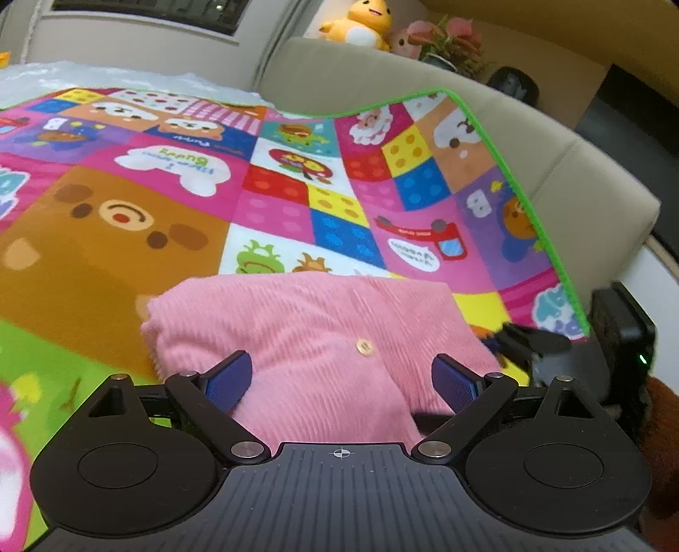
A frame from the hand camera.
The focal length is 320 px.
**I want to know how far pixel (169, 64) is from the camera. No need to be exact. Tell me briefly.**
The range from the camera to pixel (169, 64) is 57 inches.

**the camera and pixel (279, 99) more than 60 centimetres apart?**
yep

